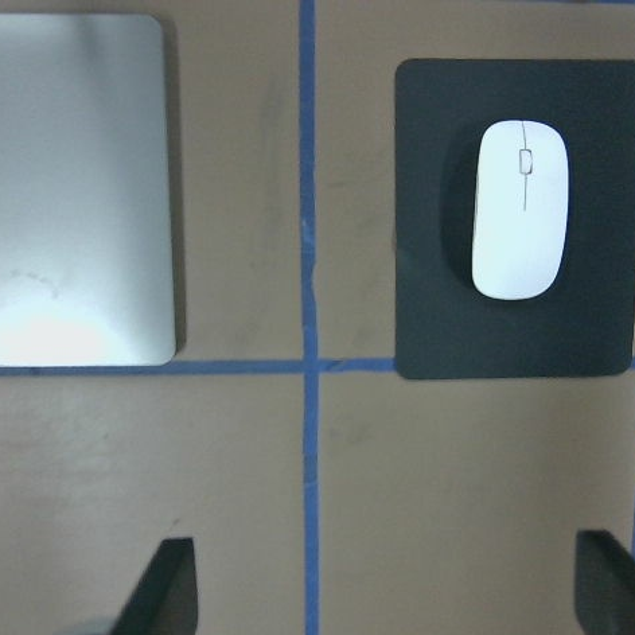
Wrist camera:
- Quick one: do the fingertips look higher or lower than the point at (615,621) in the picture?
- higher
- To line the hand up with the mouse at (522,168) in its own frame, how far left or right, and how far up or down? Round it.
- 4 in to the right, 5 in up
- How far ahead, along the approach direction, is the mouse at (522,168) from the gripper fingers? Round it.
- 9 in
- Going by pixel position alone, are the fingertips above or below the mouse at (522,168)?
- below
